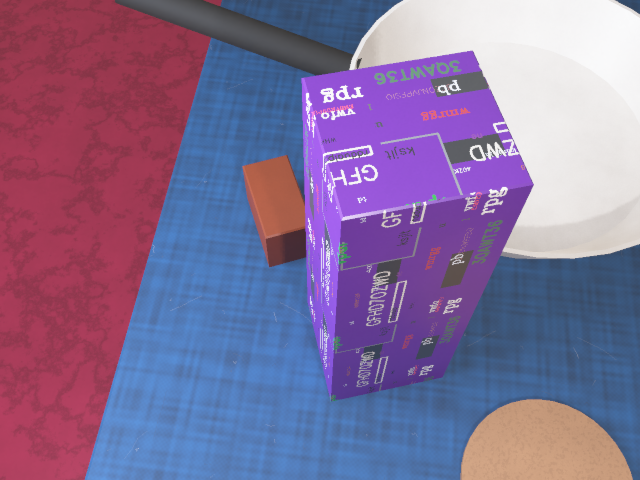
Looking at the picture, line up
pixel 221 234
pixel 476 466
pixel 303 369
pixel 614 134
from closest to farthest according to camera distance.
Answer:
pixel 476 466 → pixel 303 369 → pixel 221 234 → pixel 614 134

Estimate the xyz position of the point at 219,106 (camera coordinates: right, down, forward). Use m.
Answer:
(-0.074, -0.098, 0.508)

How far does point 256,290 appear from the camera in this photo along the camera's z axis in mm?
433

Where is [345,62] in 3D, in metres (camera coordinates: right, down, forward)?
(0.017, -0.120, 0.470)

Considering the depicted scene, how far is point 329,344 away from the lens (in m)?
0.34

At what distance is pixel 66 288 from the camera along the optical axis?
4.649 ft

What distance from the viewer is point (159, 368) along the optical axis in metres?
0.41

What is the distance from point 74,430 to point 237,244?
97.7cm

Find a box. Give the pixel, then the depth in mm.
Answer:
(403, 214), 232 mm

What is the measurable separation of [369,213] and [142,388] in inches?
9.10

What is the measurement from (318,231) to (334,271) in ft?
0.11

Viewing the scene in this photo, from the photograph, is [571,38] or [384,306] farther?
[571,38]

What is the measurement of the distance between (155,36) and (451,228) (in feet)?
5.51

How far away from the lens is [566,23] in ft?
1.70

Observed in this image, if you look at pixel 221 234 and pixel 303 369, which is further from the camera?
pixel 221 234

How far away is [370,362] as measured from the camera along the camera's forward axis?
35.4cm

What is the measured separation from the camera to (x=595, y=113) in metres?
0.50

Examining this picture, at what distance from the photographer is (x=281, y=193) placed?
1.391 feet
